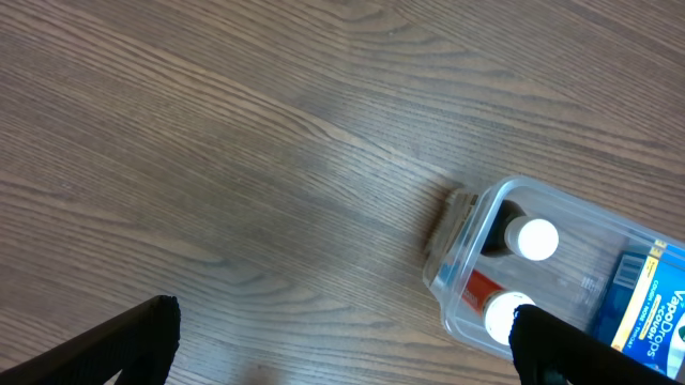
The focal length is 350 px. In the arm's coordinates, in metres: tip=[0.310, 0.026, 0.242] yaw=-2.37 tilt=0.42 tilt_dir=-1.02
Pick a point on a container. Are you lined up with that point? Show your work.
Container: at (564, 279)
Going straight down, the gripper lands at: (318, 215)
Error right in the picture ≈ 0.263 m
Error up in the picture ≈ -0.070 m
Picture right, in the arm's axes = (cos(yaw), sin(yaw)) = (cos(-2.37), sin(-2.37)) = (-0.717, -0.697)
Picture up, in the arm's axes = (-sin(yaw), cos(yaw)) = (0.697, -0.717)
Move = error right × picture right + error up × picture up = 0.263 × (-0.717, -0.697) + (-0.070) × (0.697, -0.717) = (-0.237, -0.133) m
Goal = tip + move = (0.310, 0.026) + (-0.237, -0.133) = (0.073, -0.107) m
Distance to move = √((-0.237)² + (-0.133)²) = 0.272 m
Lined up (within 0.02 m)? 0.272 ≥ 0.02, so no
